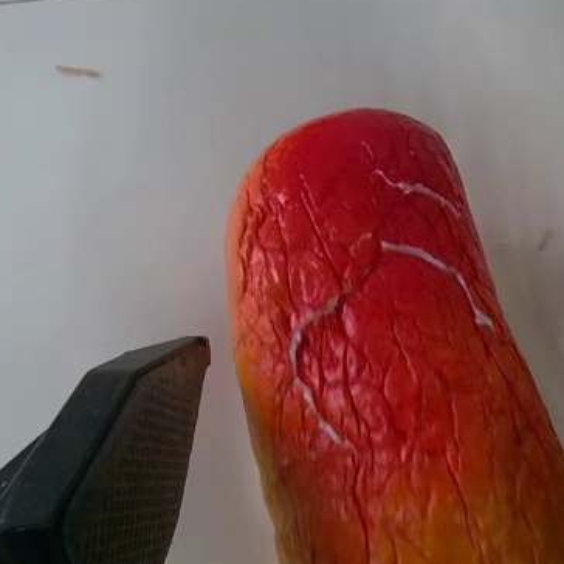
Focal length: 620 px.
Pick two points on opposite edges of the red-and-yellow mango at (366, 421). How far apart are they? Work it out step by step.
Physical size ~ 4.3 cm
Edge pixels: (253, 448), (535, 383)
Size in the image = sqrt((535 - 253)**2 + (448 - 383)**2) = 289 px
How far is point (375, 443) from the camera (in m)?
0.082
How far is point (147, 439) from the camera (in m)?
0.076
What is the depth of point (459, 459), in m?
0.079
